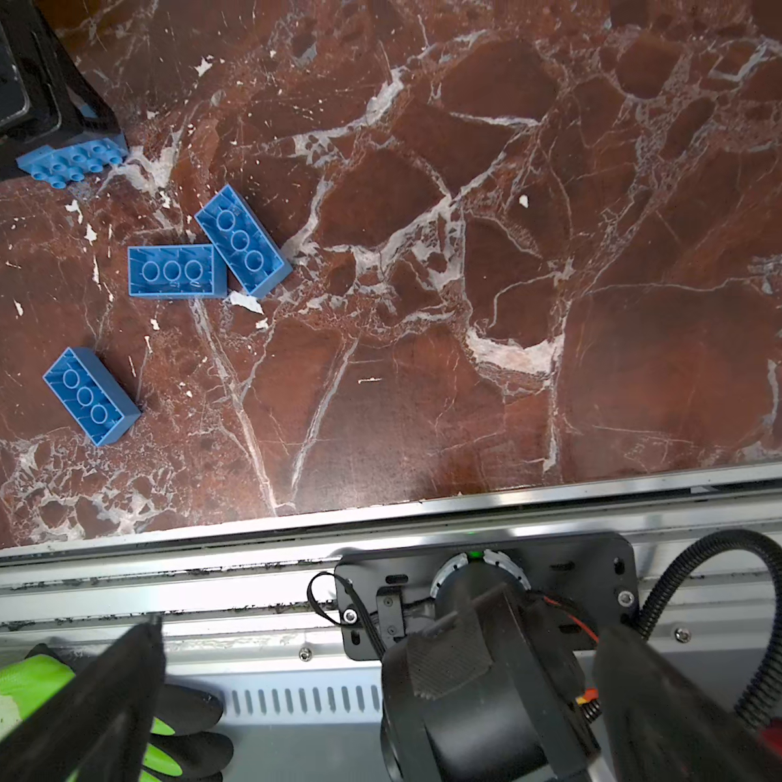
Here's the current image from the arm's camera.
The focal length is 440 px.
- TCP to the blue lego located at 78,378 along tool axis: 9.1in
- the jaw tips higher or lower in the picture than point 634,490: lower
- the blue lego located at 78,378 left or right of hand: left
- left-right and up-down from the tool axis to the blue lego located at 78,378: left 8.3in / down 1.9in
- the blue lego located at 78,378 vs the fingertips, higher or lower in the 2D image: higher
